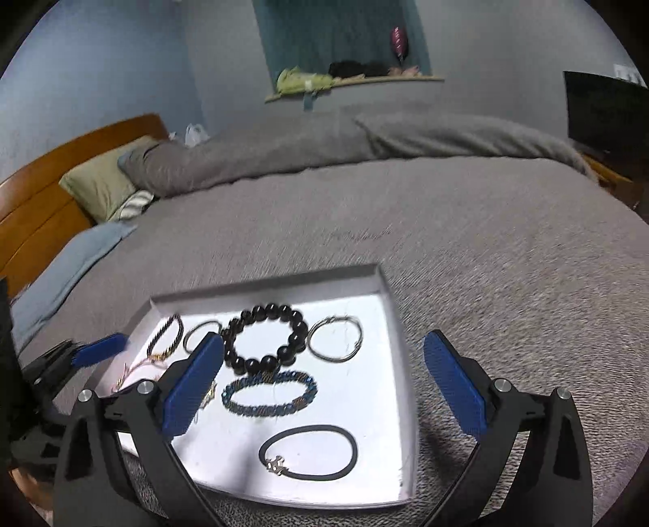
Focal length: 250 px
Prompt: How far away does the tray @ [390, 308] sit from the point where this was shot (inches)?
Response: 7.5 inches

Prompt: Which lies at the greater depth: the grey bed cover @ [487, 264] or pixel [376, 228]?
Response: pixel [376, 228]

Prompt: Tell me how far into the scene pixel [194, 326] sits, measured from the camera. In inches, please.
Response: 10.1 inches

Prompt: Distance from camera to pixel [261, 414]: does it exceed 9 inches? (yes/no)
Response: no

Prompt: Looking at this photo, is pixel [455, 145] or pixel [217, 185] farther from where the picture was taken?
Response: pixel [217, 185]

